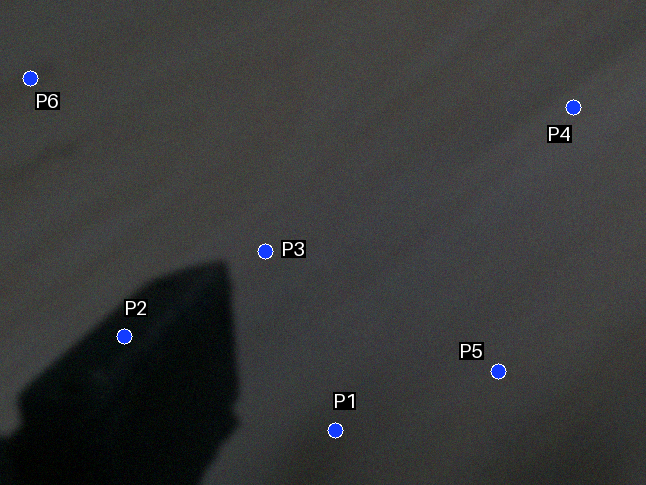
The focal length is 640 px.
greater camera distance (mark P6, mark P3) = Mark P6.
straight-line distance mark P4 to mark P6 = 14 centimetres.
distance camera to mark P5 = 12 centimetres.
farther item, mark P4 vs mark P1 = Mark P4.
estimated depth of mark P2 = 8 centimetres.
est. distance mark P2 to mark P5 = 8 centimetres.
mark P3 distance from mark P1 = 4 centimetres.
